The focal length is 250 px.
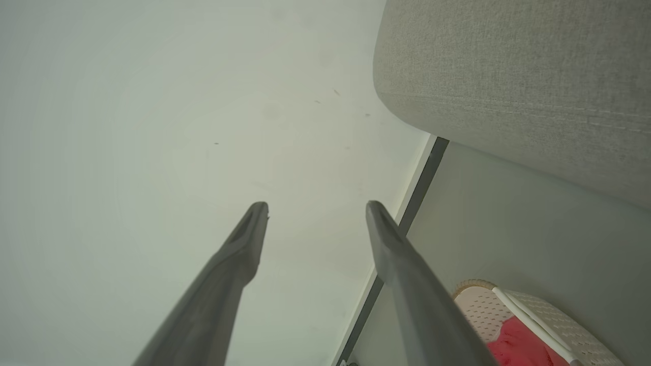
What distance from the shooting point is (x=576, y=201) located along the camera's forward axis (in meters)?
0.372

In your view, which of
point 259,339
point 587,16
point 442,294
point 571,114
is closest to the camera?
point 442,294

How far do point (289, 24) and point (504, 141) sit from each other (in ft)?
1.536

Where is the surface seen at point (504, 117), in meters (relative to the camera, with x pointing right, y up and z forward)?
(0.146, 0.070, 0.198)

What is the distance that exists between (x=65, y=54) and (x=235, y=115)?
0.341m

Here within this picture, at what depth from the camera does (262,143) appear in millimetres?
590

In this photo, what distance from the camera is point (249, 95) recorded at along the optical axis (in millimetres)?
539

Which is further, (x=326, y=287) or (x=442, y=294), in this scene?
(x=326, y=287)

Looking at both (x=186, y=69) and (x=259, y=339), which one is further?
(x=259, y=339)

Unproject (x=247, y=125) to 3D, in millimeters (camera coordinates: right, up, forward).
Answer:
(-183, 177, 566)

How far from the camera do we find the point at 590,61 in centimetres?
12.5

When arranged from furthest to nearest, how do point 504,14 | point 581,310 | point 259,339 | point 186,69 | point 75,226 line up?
point 259,339 > point 75,226 > point 186,69 > point 581,310 > point 504,14

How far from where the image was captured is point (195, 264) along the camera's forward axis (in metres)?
0.717

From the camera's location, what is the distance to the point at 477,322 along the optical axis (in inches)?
17.38

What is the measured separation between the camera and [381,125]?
615 mm

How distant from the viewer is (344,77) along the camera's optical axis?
1.808ft

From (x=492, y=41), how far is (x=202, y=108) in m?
0.541

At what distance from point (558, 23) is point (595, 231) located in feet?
1.200

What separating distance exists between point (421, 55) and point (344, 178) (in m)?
0.410

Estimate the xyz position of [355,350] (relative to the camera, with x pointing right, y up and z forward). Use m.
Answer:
(0.112, -0.580, 0.947)

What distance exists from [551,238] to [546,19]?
39.4 cm

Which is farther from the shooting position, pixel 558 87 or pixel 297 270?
pixel 297 270

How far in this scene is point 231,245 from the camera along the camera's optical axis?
8.3cm
